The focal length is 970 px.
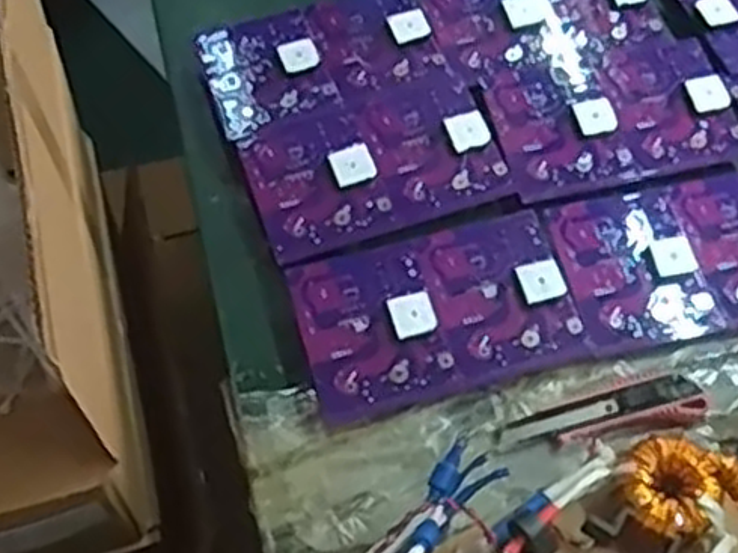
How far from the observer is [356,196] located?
771 millimetres

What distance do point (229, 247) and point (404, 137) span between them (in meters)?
0.169

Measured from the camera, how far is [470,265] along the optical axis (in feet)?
2.420

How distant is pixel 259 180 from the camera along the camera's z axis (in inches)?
31.20

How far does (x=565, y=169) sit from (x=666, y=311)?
0.477 ft

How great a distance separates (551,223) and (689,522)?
0.898 feet

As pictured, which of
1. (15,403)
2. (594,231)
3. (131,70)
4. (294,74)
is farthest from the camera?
(131,70)

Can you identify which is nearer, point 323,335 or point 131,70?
point 323,335

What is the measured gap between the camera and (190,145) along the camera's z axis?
0.839 metres

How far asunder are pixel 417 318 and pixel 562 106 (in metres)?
0.238

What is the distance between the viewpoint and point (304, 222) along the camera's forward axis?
0.760m

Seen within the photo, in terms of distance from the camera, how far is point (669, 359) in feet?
2.360

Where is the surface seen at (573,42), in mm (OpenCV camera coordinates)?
(178, -203, 841)

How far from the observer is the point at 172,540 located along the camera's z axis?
90.8 centimetres

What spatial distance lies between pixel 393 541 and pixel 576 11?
1.699 ft

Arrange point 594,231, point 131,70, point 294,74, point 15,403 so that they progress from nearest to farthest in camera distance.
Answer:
point 15,403 < point 594,231 < point 294,74 < point 131,70

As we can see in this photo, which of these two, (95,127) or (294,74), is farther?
(95,127)

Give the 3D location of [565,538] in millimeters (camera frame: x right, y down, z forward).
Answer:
(114, 152, 566)

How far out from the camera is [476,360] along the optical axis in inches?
27.68

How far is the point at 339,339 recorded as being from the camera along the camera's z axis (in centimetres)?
70.8

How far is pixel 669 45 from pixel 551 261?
9.93 inches

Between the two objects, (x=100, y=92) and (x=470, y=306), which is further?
(x=100, y=92)

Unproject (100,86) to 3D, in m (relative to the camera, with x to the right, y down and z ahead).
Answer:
(-0.564, -0.398, 2.047)
